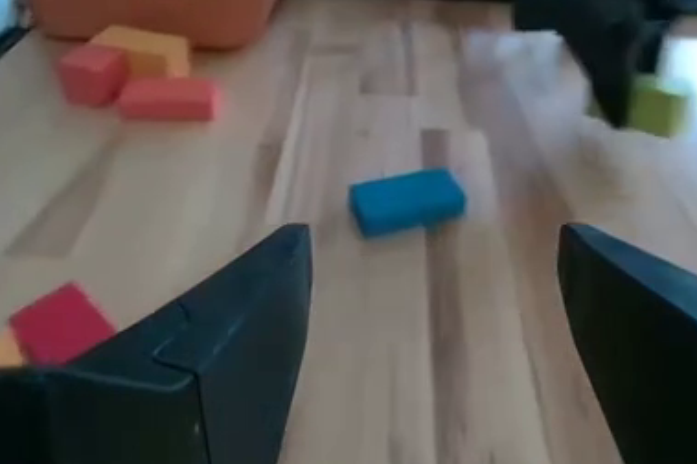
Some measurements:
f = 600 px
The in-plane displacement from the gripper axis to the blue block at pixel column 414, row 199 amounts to 0.3 cm right and 8.7 cm down.
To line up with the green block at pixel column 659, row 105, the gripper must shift right.
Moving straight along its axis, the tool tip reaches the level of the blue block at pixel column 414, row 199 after 20.0 cm.
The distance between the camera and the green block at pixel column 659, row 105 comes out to 37.6 cm.
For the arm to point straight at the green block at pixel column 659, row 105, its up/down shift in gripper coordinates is 5.3 cm down.
